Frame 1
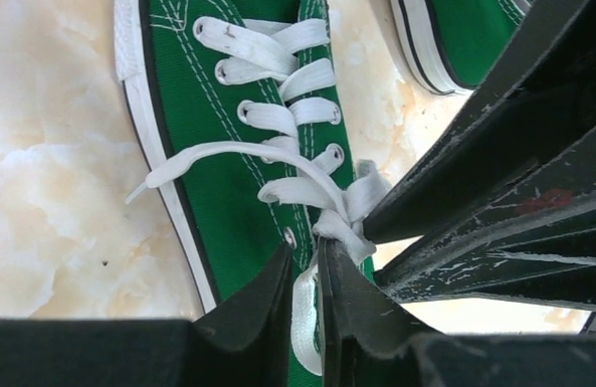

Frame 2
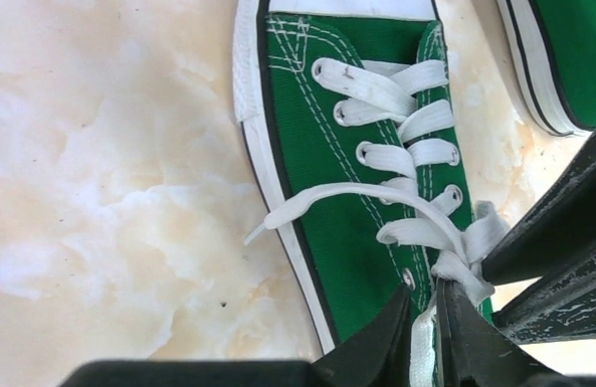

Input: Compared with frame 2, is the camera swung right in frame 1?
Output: Yes.
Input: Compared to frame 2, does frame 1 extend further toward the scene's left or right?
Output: Right.
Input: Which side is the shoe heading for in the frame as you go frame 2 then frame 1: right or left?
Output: Left.
